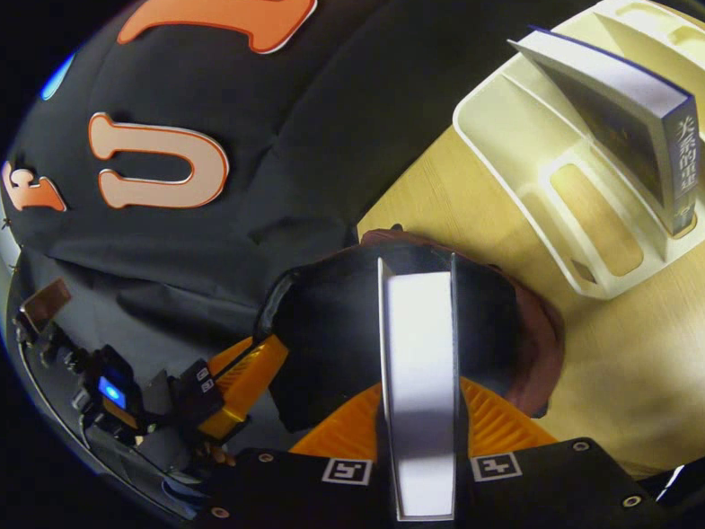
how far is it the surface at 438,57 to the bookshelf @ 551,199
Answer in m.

approximately 0.304 m

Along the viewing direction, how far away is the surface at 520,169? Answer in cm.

approximately 30.6 cm

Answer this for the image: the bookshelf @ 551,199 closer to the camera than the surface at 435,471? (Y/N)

N

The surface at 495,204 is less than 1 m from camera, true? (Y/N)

Y

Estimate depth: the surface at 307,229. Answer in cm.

approximately 77.6 cm

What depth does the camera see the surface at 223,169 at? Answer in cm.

approximately 47.7 cm

